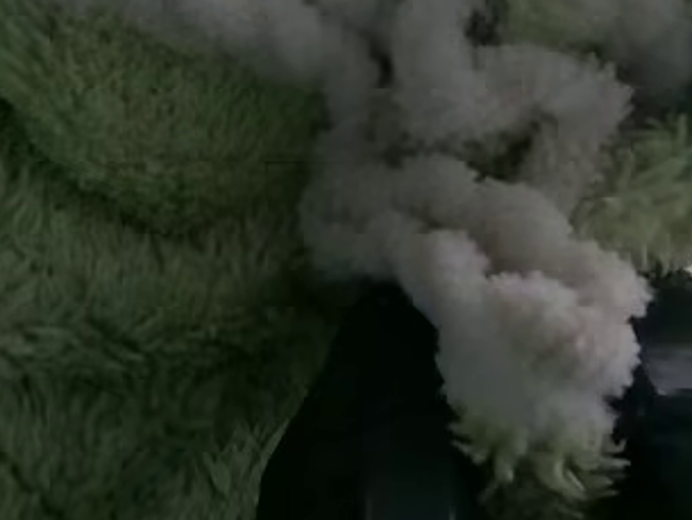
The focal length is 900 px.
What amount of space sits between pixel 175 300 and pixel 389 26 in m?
0.028

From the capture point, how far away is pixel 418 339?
0.063 metres

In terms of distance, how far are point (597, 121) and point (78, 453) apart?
0.166ft

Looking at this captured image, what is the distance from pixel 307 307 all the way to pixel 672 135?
0.110 feet

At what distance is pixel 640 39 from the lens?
0.065 metres

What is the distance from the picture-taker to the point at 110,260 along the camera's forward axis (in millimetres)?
73

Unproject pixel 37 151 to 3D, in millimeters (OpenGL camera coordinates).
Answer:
(-23, 8, -69)

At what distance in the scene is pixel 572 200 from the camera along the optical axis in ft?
0.213

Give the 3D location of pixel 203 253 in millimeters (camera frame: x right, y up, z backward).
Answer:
(-12, 1, -75)

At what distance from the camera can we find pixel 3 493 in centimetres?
7.7

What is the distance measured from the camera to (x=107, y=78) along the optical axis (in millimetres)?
65

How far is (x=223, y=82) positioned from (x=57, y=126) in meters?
0.012

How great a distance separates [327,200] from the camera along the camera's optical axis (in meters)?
0.072

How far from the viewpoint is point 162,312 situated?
0.075 metres

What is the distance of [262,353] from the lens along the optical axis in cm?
8.0

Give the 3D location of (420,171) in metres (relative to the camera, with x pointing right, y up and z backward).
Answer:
(0.006, 0.007, -0.067)
